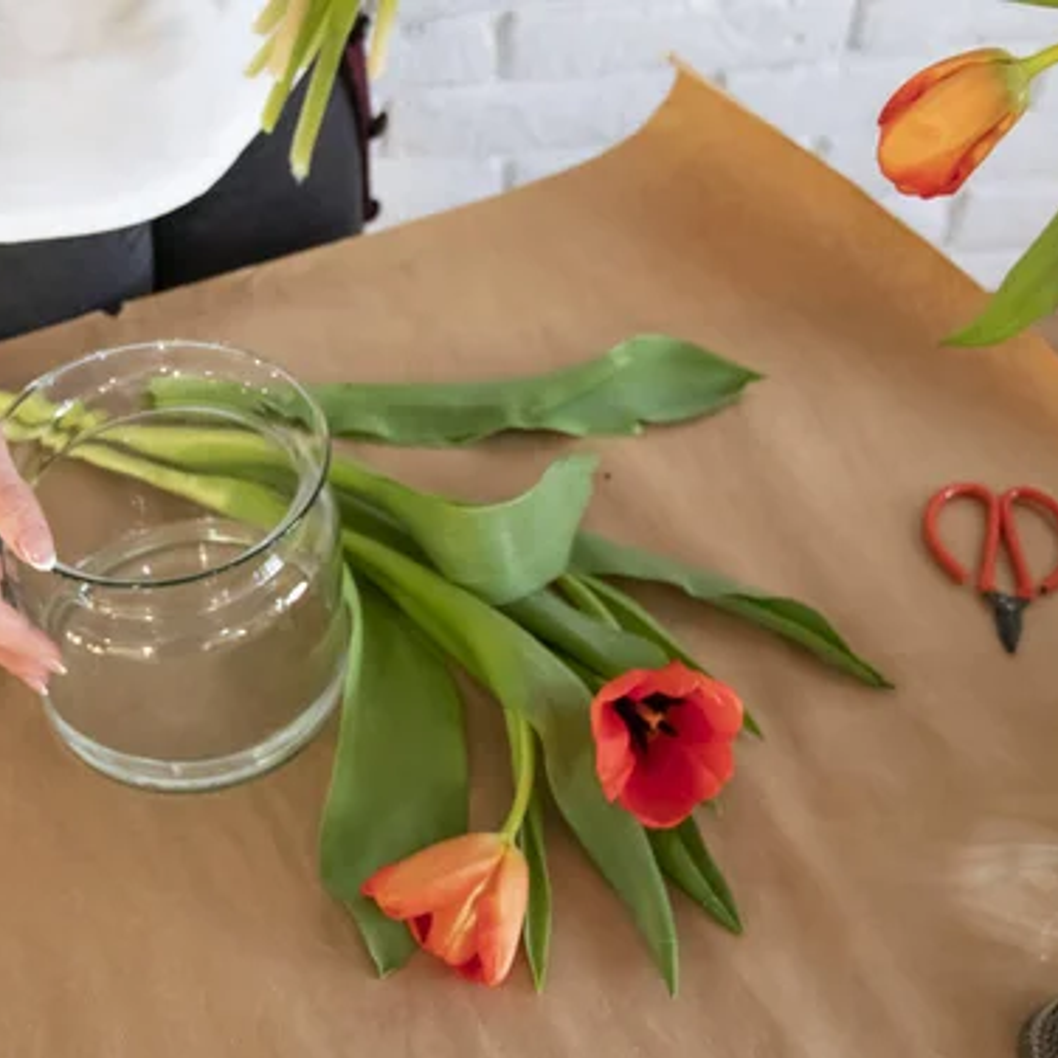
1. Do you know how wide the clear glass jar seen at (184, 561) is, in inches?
about 6.3in
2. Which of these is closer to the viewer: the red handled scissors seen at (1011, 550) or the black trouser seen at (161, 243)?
the red handled scissors
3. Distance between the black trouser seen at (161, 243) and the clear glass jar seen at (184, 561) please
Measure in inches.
about 10.8in
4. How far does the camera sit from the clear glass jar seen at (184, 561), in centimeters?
about 122.2cm
